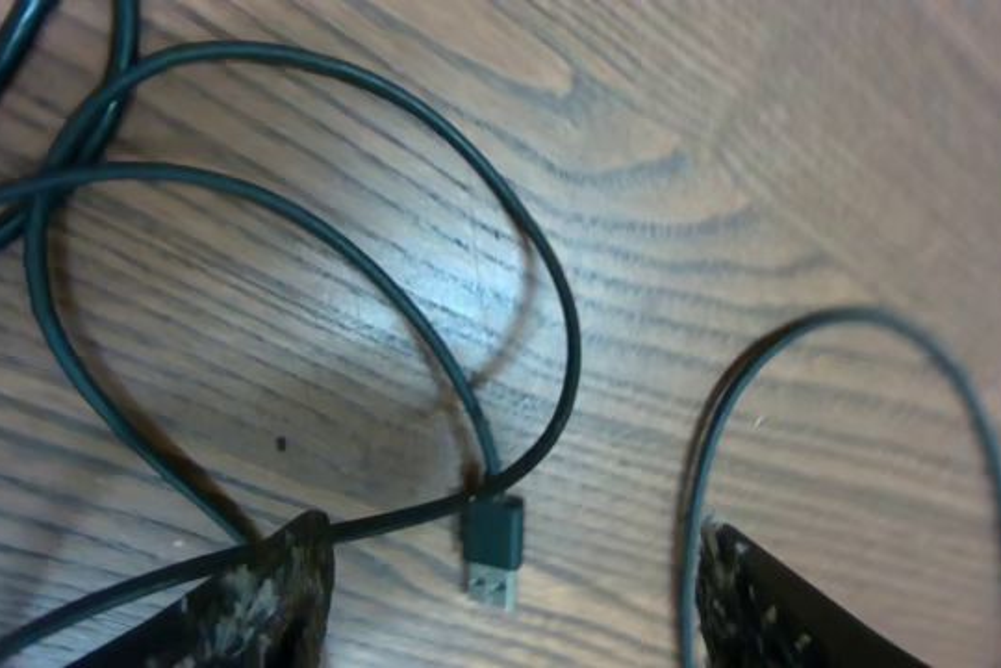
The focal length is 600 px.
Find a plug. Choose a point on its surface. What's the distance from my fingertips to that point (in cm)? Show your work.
Where the fingertips would meet: pixel (518, 549), depth ≈ 9.5 cm
Plug: pixel (492, 520), depth ≈ 15.0 cm
Forward = object depth - fingertip depth = 15.0 - 9.5 = 5.5 cm
Right of the fingertips ≈ -0.7 cm
Down from the fingertips ≈ 1.2 cm
Distance = √(forward² + right² + down²) = √(5.5² + (-0.7)² + 1.2²) = 5.7 cm
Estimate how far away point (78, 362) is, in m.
0.123
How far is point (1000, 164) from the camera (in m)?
0.216
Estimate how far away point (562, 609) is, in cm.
17.1
